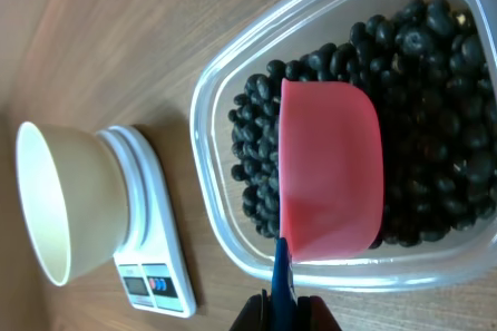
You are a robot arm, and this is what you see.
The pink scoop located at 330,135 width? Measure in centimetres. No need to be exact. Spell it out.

Four centimetres

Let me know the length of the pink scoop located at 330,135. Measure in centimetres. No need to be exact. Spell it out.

Seven centimetres

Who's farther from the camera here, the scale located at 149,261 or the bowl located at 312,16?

The scale

